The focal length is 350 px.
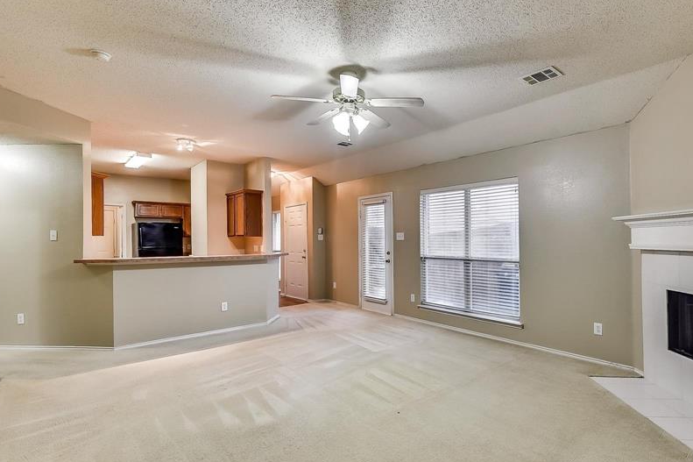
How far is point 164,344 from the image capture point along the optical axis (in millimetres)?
4525

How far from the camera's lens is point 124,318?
4.39 meters

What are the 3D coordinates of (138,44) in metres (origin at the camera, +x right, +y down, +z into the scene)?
(-1.43, -1.31, 2.64)

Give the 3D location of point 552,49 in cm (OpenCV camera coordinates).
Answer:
(152, -132, 245)

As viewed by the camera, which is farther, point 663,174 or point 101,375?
point 101,375

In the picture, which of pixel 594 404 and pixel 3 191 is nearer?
pixel 594 404

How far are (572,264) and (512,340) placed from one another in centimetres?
120

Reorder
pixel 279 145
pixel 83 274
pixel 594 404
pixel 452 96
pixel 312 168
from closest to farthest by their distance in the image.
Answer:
pixel 594 404 → pixel 452 96 → pixel 83 274 → pixel 279 145 → pixel 312 168

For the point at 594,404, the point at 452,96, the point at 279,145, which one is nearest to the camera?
the point at 594,404

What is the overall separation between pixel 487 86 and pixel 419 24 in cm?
119

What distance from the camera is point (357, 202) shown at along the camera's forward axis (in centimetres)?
662

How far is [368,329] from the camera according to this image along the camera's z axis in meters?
5.00

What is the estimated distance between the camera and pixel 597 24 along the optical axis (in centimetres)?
214

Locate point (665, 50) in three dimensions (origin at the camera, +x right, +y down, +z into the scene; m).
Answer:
(2.36, -1.33, 2.39)

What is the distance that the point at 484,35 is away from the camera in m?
2.31

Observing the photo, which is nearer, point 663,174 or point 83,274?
point 663,174

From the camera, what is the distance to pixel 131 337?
14.5 feet

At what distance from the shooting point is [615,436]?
208cm

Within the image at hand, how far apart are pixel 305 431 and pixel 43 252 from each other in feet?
13.1

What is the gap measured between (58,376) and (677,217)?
5570mm

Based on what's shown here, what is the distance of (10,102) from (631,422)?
5.95 m

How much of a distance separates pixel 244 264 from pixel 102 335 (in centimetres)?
181

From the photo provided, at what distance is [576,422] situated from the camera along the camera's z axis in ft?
7.41
